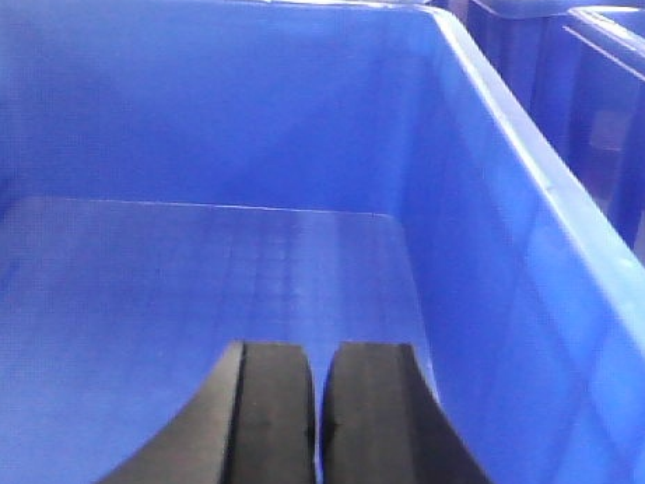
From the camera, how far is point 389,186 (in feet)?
1.697

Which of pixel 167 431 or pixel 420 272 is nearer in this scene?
pixel 167 431

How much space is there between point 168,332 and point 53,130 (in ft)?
0.641

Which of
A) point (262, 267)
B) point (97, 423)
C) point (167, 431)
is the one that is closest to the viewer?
point (167, 431)

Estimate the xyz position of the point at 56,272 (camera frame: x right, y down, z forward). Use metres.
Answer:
(-0.172, 0.019, 0.441)

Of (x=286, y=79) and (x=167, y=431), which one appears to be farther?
(x=286, y=79)

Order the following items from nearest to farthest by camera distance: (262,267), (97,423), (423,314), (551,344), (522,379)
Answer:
(551,344)
(522,379)
(97,423)
(423,314)
(262,267)

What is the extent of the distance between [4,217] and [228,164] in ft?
0.541

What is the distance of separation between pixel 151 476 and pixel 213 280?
367 millimetres

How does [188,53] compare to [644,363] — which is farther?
[188,53]

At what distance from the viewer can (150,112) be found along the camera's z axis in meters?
0.492

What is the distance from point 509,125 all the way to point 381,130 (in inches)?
8.32

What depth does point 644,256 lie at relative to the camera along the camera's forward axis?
16.61 inches

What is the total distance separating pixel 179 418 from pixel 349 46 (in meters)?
0.413

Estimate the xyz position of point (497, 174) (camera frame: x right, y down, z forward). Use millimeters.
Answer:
(73, -28, 291)

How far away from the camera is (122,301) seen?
16.59 inches

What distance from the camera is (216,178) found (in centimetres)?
51.6

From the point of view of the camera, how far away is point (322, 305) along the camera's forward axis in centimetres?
42.9

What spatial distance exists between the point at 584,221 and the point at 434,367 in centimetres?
17.9

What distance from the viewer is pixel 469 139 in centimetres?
33.9

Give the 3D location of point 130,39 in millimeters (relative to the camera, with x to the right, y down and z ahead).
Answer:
(-131, -138, 468)

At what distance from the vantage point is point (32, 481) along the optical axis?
0.304 metres

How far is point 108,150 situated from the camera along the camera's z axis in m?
0.503
